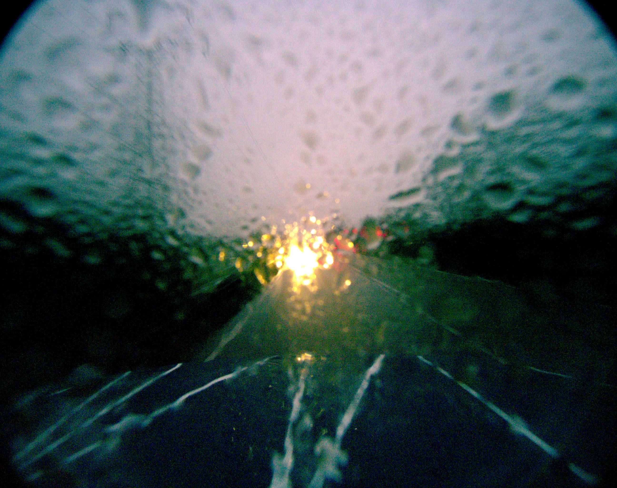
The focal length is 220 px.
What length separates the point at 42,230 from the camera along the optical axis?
483cm

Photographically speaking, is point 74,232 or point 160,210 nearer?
point 74,232

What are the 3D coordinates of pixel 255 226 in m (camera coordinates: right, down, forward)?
(-8.16, -3.08, 32.59)

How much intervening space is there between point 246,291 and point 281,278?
10.9ft

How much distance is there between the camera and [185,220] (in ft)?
33.4

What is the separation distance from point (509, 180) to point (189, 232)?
26.1 metres

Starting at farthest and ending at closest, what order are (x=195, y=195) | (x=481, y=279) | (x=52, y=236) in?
1. (x=195, y=195)
2. (x=481, y=279)
3. (x=52, y=236)

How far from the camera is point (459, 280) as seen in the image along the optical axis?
8.87 m

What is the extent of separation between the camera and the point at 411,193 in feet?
103

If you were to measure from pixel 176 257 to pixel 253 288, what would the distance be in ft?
12.1

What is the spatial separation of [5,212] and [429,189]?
117 feet

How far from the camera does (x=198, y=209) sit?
465 inches

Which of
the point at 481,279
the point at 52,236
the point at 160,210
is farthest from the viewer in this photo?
the point at 481,279

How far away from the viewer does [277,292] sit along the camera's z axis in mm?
7828

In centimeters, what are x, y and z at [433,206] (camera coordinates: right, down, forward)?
(1542, -494, 2707)

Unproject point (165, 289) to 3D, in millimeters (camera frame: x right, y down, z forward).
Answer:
(-5173, 1530, 7789)

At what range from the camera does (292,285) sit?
907 centimetres

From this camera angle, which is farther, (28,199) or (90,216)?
(90,216)

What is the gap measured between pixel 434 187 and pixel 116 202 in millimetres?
32608

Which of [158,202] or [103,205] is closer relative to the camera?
[103,205]

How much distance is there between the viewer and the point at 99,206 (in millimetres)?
5776

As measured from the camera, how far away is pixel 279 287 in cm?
884

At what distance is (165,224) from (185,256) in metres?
1.63
